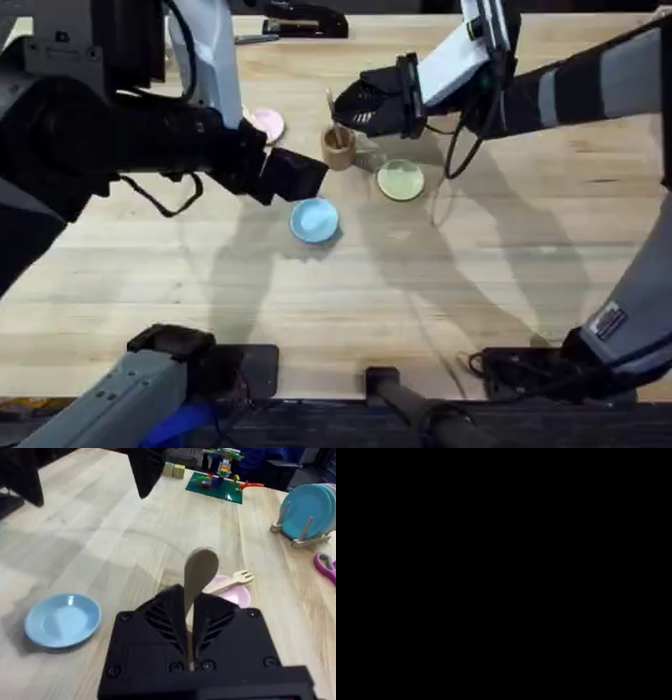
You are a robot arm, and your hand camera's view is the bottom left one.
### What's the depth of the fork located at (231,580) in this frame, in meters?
approximately 0.389 m

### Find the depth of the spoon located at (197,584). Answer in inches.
approximately 8.2 in

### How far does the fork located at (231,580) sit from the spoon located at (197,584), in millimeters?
approximately 195 mm

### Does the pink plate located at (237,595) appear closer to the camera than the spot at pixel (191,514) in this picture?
yes

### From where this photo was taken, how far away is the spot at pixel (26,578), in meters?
approximately 0.357 m

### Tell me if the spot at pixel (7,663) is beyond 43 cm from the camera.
no

